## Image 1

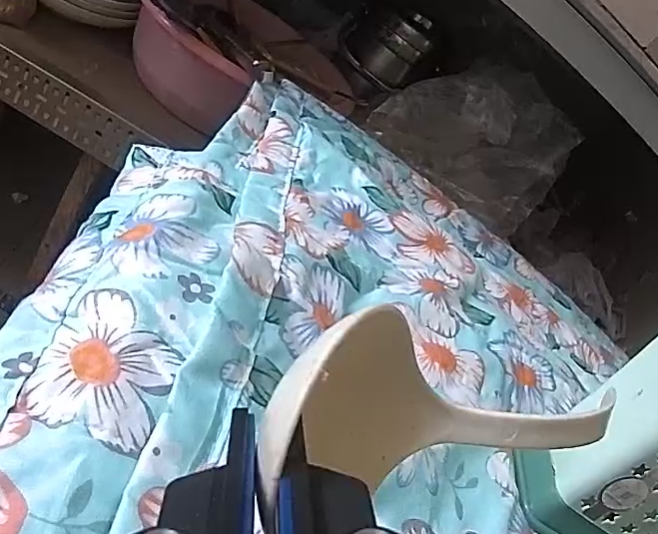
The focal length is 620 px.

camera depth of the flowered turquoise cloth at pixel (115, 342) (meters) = 0.21
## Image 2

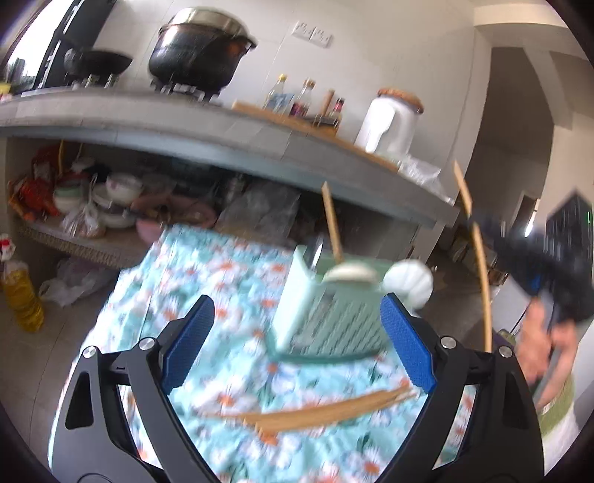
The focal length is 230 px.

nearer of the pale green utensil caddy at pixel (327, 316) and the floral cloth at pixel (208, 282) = pale green utensil caddy
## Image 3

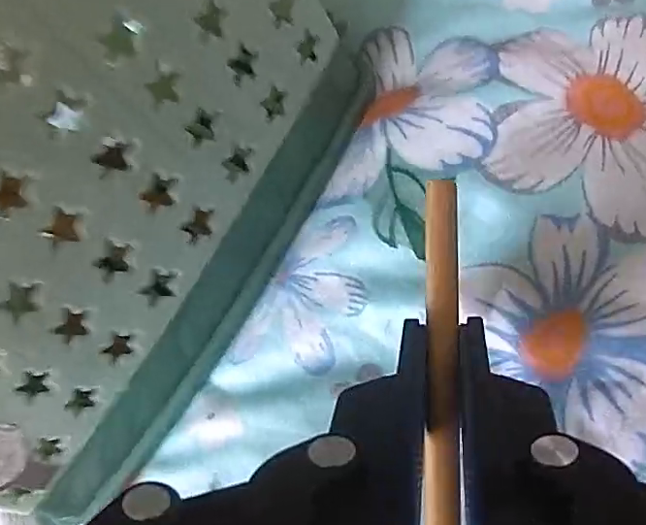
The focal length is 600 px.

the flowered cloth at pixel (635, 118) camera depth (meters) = 0.13
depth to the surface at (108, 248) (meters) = 0.14
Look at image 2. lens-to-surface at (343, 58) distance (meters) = 0.81
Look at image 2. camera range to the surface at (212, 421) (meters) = 0.16
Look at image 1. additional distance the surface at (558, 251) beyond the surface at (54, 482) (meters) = 0.64
